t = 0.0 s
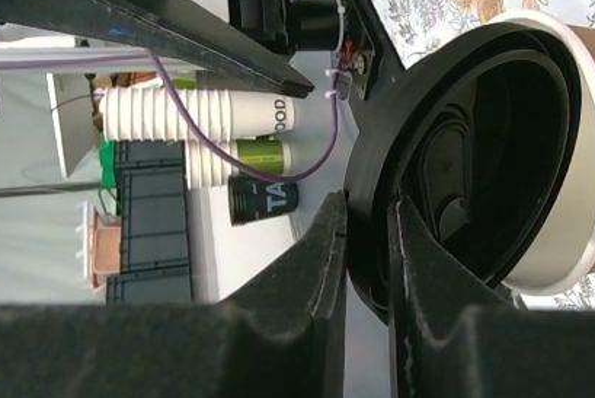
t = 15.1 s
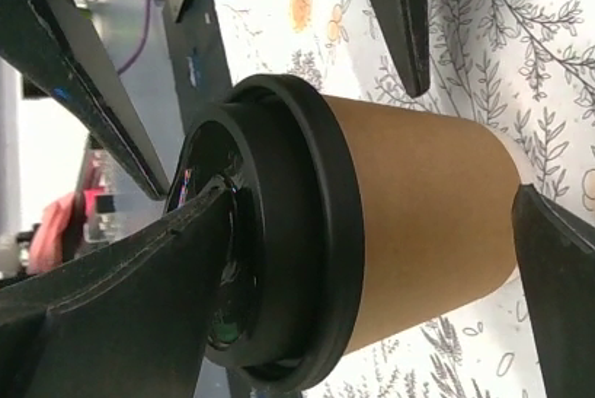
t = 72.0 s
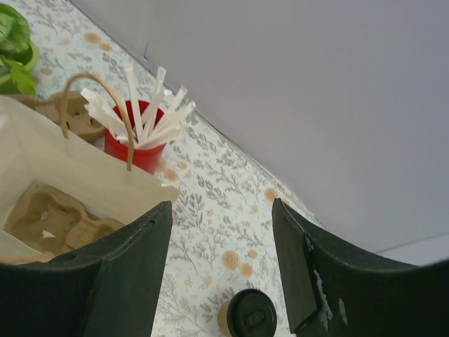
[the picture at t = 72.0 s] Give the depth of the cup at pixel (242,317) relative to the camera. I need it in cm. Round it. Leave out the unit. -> 43
